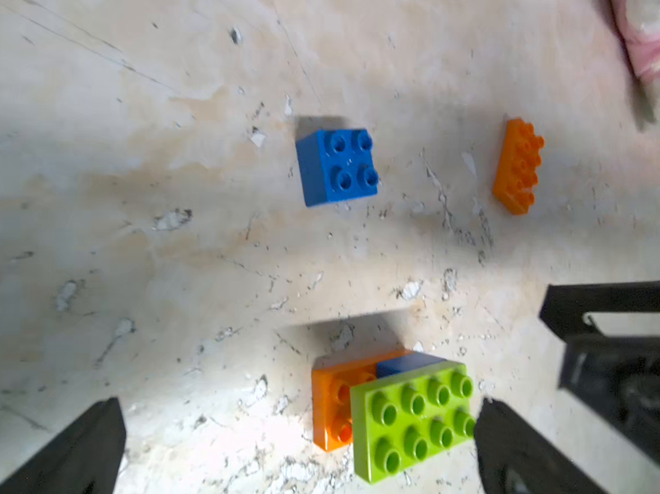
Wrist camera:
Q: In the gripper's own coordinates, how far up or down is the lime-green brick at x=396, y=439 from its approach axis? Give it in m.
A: It's 0.058 m down in the gripper's frame.
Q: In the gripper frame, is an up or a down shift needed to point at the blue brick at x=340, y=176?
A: You'd move up.
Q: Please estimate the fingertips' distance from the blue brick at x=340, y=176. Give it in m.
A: It's 0.103 m.
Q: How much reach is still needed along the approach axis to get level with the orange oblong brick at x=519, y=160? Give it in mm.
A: That'd be 197 mm.
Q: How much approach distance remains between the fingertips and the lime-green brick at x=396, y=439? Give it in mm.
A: 33 mm along the approach axis.
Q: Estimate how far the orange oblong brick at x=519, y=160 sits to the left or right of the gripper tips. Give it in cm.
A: 15.8 cm right, more or less.
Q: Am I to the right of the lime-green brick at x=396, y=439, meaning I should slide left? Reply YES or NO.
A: NO.
